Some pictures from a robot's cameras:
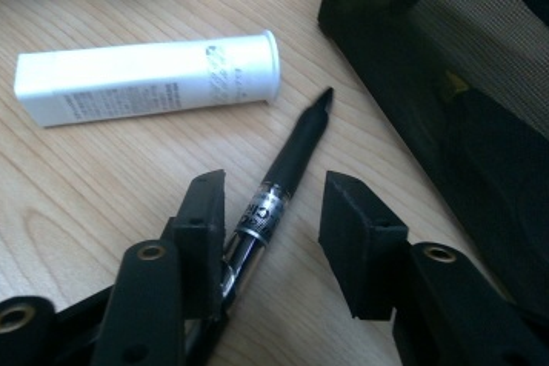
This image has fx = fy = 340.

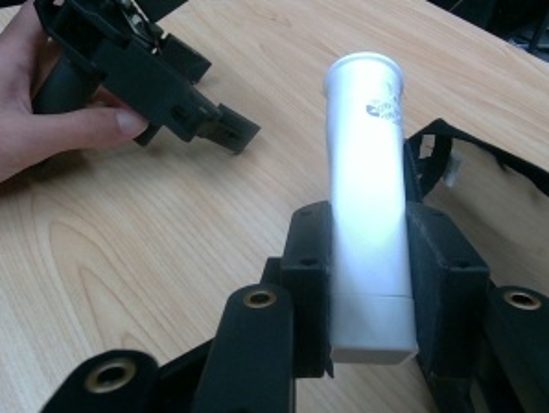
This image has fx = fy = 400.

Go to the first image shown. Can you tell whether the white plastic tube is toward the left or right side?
left
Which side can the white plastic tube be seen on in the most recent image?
right
